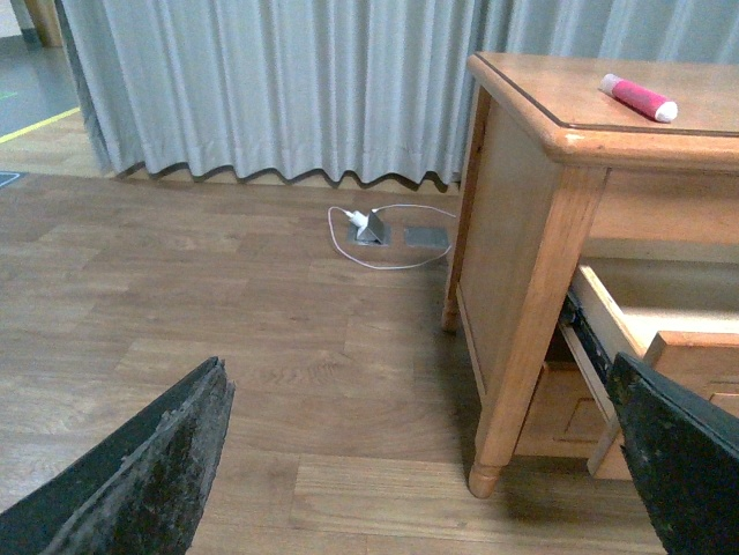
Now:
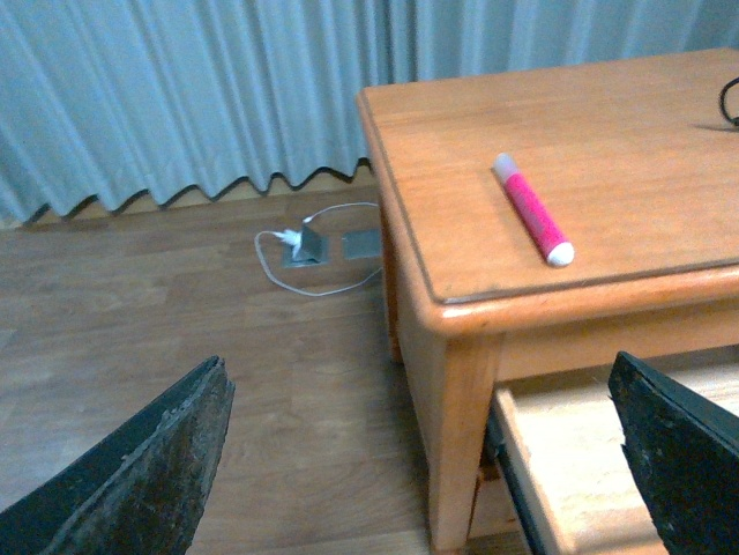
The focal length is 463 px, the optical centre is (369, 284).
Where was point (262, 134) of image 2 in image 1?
[346, 129]
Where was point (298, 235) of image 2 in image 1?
[365, 218]
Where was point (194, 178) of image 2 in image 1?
[275, 161]
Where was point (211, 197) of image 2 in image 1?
[288, 179]
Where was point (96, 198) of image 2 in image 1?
[185, 164]
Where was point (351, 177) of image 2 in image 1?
[418, 185]
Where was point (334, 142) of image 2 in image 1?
[408, 149]
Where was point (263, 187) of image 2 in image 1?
[336, 179]
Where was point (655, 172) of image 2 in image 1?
out of view
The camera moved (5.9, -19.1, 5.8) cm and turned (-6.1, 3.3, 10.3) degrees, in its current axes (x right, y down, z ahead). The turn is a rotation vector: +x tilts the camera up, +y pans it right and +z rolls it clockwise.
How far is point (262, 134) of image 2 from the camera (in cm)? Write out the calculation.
Same point in image 1: (346, 129)
Lens distortion: small
Without the rotation = (346, 129) rotated by (6.1, -3.3, -10.3) degrees = (284, 81)
Parallax in y = 81 − 134 = -53 px
Pixels from centre = 81 − 284 = -203 px
Depth = (focal length × move down − pixels from centre × move ahead) ÷ parallax = (463 × (-19.1) − (-203) × 5.8) ÷ (-53) = (-8843.3 − (-1177.4)) ÷ (-53) = -7665.9 ÷ (-53) = 144.6 cm
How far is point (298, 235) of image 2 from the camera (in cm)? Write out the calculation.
Same point in image 1: (365, 218)
Lens distortion: small
Without the rotation = (365, 218) rotated by (6.1, -3.3, -10.3) degrees = (322, 171)
Parallax in y = 171 − 235 = -64 px
Pixels from centre = 171 − 284 = -113 px
Depth = (focal length × move down − pixels from centre × move ahead) ÷ parallax = (463 × (-19.1) − (-113) × 5.8) ÷ (-64) = (-8843.3 − (-655.4)) ÷ (-64) = -8187.9 ÷ (-64) = 127.9 cm
